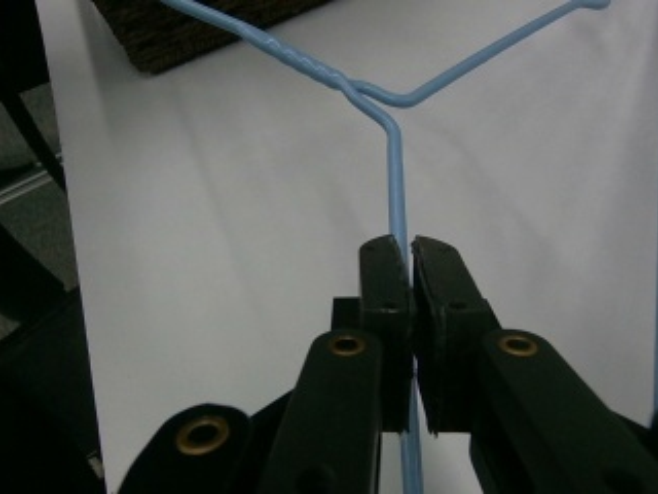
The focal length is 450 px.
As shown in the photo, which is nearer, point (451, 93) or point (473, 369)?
point (473, 369)

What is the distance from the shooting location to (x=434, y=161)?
0.21 metres

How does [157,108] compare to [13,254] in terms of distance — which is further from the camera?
[13,254]

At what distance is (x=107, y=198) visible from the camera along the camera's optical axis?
0.24 meters

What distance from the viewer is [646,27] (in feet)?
0.71

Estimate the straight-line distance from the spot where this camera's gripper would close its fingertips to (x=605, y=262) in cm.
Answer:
10.2

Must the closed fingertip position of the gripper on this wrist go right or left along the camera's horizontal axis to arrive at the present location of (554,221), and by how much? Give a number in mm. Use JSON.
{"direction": "right", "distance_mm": 75}

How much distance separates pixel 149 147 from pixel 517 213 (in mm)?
198

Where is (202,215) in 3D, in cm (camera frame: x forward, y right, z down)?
(22.3, -6.1, -1.6)

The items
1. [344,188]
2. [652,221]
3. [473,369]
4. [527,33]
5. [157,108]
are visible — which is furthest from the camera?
[157,108]

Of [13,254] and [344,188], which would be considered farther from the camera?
[13,254]

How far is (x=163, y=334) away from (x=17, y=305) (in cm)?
37.3

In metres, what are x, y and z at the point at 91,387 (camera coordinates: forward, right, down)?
(0.304, -0.154, 0.092)

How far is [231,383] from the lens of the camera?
0.18 meters

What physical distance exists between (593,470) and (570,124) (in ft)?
0.64

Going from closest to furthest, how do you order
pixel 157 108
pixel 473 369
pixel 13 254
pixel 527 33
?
1. pixel 473 369
2. pixel 527 33
3. pixel 157 108
4. pixel 13 254

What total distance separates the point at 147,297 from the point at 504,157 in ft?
0.57

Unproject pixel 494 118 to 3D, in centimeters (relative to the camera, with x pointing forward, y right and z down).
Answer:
(21.0, 8.0, -6.2)

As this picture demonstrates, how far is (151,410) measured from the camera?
179 mm

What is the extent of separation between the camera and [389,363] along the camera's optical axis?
0.07m

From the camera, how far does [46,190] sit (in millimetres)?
1240

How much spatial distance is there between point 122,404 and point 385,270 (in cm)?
14.6

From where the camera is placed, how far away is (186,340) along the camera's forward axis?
0.626ft

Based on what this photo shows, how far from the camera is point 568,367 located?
61 millimetres

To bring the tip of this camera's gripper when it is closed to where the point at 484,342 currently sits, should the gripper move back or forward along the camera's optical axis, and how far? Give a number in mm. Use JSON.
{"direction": "back", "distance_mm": 43}

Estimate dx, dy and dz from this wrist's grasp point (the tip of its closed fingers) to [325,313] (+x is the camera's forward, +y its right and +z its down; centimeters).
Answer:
(7.0, -1.9, 2.1)

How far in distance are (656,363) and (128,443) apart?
0.633ft
